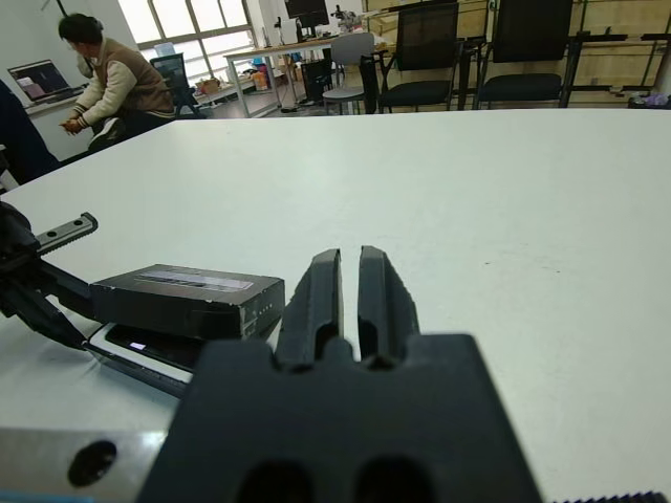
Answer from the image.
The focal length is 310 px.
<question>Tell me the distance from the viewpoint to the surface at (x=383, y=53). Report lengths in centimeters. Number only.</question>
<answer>209.5</answer>
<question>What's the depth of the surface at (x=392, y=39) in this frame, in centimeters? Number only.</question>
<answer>224.8</answer>
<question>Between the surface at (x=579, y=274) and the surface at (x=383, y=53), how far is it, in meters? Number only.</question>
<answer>2.385</answer>
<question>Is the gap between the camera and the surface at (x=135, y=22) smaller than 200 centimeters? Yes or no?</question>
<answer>no</answer>
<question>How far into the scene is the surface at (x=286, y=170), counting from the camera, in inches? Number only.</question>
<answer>17.2</answer>
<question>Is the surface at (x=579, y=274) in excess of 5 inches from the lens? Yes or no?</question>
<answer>yes</answer>
